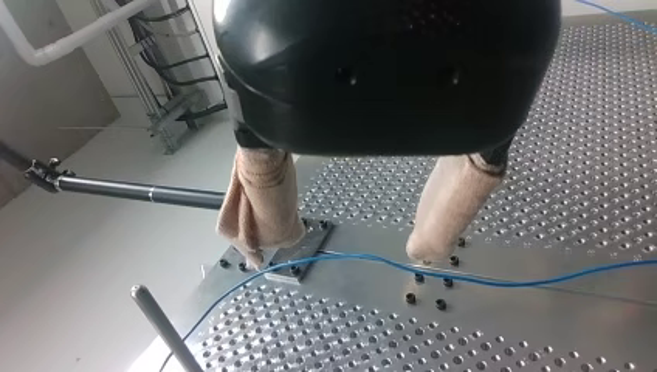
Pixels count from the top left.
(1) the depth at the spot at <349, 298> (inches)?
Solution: 19.6 in
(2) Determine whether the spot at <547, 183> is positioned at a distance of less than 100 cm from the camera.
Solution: yes
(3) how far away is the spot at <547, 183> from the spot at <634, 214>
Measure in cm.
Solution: 9.8 cm
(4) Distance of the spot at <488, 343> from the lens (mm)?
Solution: 422 mm
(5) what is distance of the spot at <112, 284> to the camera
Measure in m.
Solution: 1.754 m
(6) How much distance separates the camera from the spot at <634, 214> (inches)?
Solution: 19.9 in
